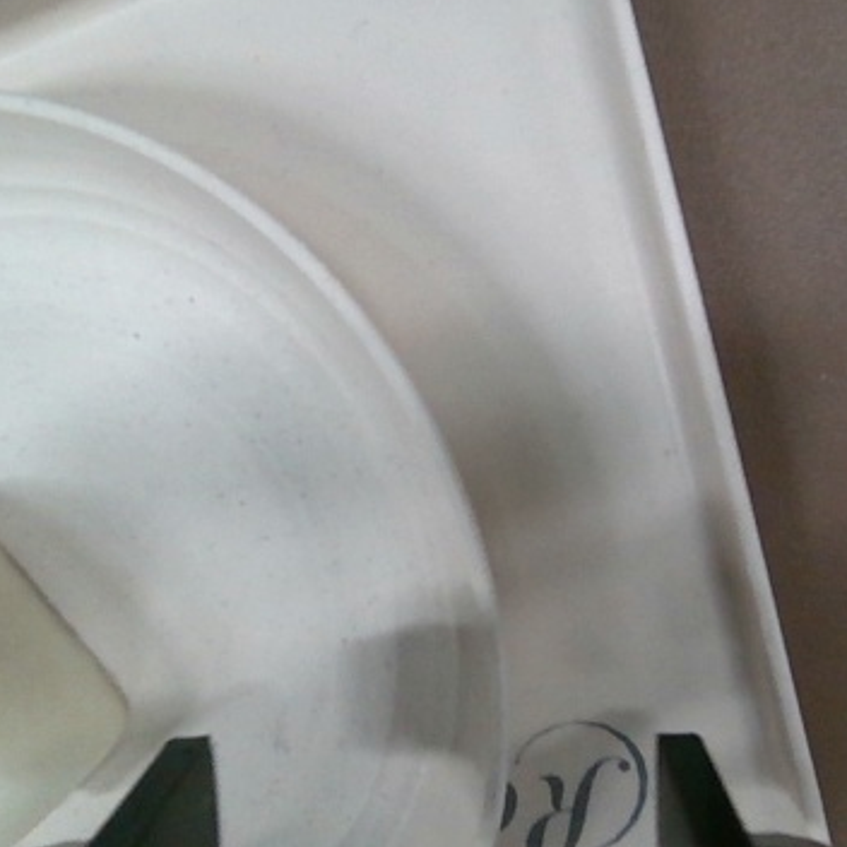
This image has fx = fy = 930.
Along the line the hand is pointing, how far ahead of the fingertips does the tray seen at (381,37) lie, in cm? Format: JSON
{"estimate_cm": 1}
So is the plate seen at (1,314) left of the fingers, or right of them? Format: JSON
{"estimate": "left"}
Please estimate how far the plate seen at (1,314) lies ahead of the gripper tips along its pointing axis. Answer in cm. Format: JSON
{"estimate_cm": 3}
